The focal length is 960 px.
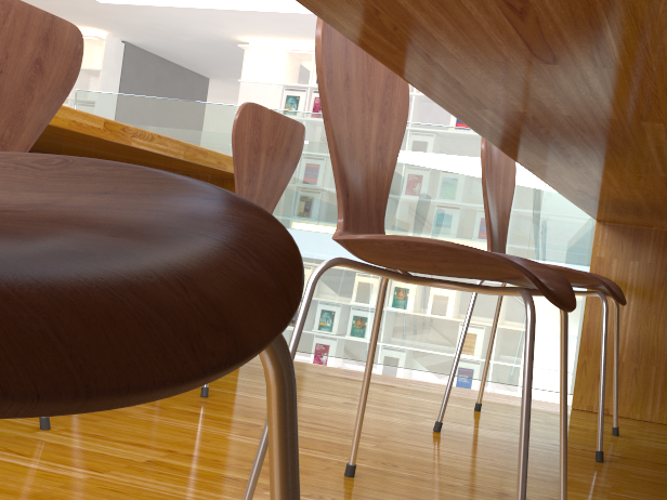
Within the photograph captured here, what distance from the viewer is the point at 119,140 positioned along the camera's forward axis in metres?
2.31

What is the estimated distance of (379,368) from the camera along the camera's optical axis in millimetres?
9123

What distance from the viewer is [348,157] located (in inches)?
52.7

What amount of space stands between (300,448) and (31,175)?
139cm

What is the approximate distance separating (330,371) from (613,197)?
1252 mm

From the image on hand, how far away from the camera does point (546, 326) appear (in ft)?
9.39

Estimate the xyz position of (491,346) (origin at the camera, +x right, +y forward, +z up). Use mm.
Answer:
(410, 2475, -252)

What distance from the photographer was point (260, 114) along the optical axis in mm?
2307

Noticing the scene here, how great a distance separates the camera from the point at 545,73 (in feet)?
2.80

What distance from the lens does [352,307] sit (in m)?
3.04

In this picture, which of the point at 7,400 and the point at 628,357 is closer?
the point at 7,400

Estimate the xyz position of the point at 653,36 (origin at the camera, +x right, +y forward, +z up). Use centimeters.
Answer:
(23, 68, 15)

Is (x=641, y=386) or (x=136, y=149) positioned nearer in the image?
(x=136, y=149)

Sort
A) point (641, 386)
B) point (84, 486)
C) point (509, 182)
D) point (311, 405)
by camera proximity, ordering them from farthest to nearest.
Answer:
point (641, 386) → point (509, 182) → point (311, 405) → point (84, 486)

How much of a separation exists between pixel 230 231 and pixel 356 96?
1.05m

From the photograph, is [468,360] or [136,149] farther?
[468,360]

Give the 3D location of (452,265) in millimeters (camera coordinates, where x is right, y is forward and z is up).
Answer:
(149, 1195, -20)

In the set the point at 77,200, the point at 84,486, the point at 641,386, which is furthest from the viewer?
the point at 641,386

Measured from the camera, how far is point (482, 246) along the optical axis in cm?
293

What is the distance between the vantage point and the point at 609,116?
102 centimetres

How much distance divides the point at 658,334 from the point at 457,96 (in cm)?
188

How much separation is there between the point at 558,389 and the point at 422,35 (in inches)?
87.9

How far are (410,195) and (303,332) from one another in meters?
0.56
